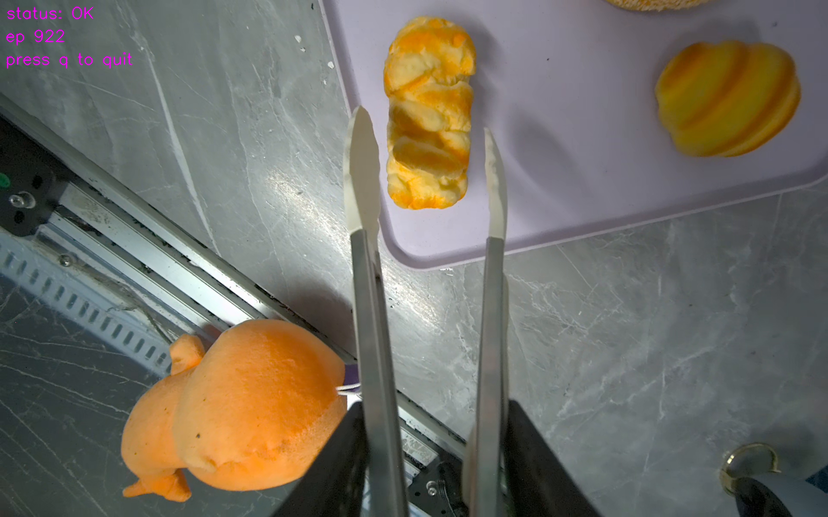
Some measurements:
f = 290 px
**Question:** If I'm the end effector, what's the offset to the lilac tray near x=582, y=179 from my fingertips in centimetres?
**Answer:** Should be 12.5 cm right, 2.8 cm up and 17.6 cm forward.

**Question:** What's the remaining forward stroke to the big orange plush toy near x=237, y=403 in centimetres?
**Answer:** About 6.8 cm, forward only.

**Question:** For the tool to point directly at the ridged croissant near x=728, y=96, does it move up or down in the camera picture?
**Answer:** Up.

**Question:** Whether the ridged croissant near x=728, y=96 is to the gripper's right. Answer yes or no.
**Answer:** Yes.

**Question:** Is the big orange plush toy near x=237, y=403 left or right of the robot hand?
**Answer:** Left, as far as I can tell.

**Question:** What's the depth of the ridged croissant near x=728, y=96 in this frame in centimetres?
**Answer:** It's about 18.6 cm away.

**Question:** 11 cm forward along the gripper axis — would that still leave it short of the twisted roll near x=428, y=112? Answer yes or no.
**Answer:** Yes.

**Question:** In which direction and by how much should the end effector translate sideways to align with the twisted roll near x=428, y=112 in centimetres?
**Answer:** Probably 0.1 cm left.

